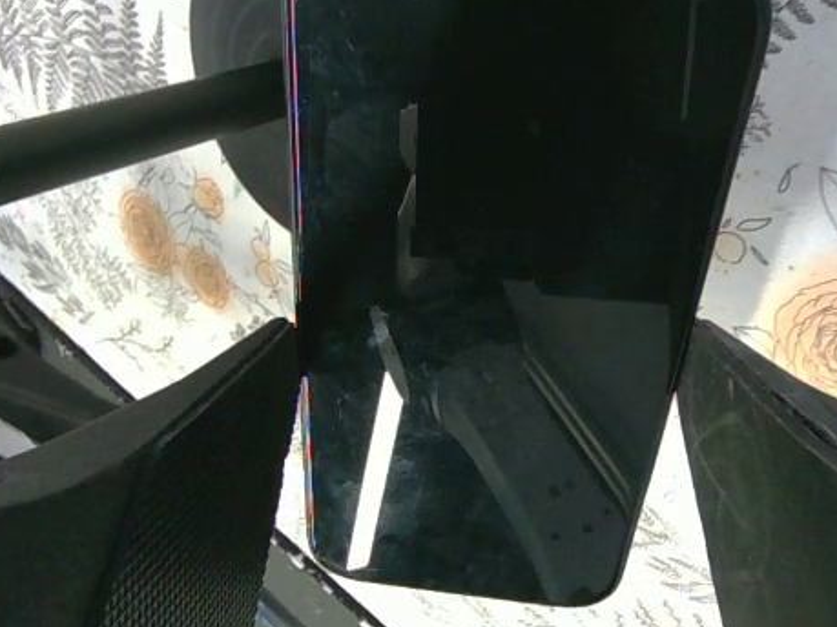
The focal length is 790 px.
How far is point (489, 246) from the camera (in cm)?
13.3
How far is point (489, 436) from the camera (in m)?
0.15
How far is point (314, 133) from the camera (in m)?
0.13
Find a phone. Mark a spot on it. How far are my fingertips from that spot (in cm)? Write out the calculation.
Where the fingertips would meet: pixel (491, 332), depth ≈ 14.9 cm
Phone: pixel (524, 51), depth ≈ 11.8 cm
Forward = object depth − fingertip depth = 11.8 − 14.9 = -3.1 cm
Right of the fingertips ≈ 0.5 cm
Down from the fingertips ≈ -4.6 cm
Total distance = √(forward² + right² + down²) = √((-3.1)² + 0.5² + (-4.6)²) = 5.6 cm
